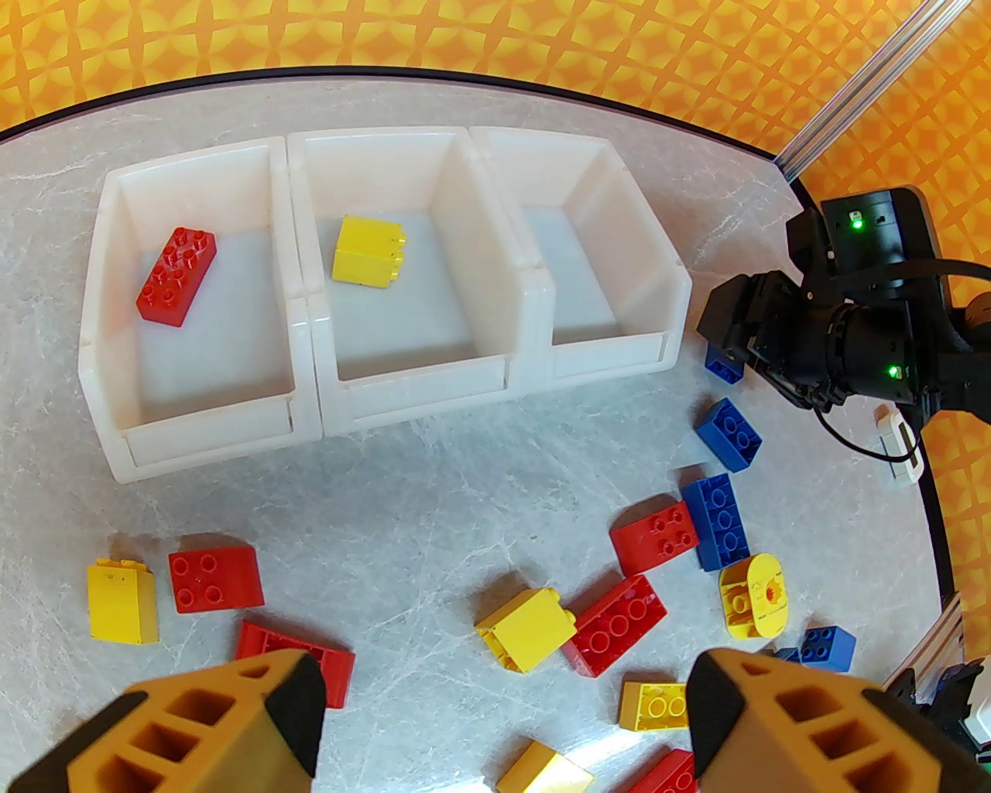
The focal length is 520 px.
Q: If the image were mirrored left-to-right, which side would the yellow brick located at 369,252 be on relative to the red brick located at 176,276, right or left?
a: left b: right
A: a
Q: Measuring horizontal pixel position from the image's left edge, is the red brick located at 176,276 nearer to that edge than the yellow brick located at 369,252?
a: yes b: no
A: a
